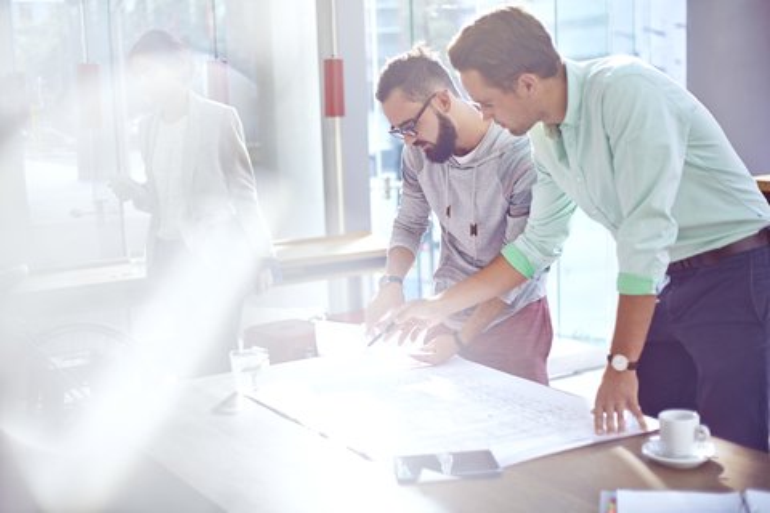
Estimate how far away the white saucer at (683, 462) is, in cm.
125.9
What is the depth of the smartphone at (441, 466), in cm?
127.8
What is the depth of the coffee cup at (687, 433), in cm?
126.0
